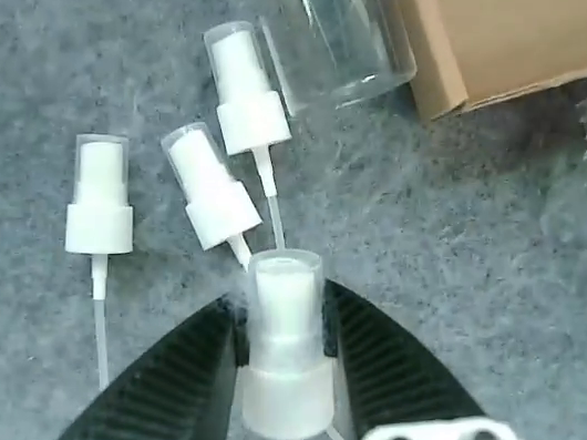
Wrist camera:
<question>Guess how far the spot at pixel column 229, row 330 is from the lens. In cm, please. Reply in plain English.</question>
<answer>The spot at pixel column 229, row 330 lies at roughly 11.5 centimetres from the camera.</answer>
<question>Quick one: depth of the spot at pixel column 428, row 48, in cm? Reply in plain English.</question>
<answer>Along the camera's viewing axis, the spot at pixel column 428, row 48 is 14.2 centimetres out.</answer>
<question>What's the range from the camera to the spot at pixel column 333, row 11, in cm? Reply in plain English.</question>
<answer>The estimated depth of the spot at pixel column 333, row 11 from the camera is 17.6 centimetres.</answer>
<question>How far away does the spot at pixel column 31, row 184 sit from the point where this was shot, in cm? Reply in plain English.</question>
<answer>Seen from the camera, the spot at pixel column 31, row 184 lies at a depth of 18.8 centimetres.</answer>
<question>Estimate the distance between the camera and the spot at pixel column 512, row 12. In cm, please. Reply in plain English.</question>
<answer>The spot at pixel column 512, row 12 appears at a camera distance of 17.3 centimetres.</answer>
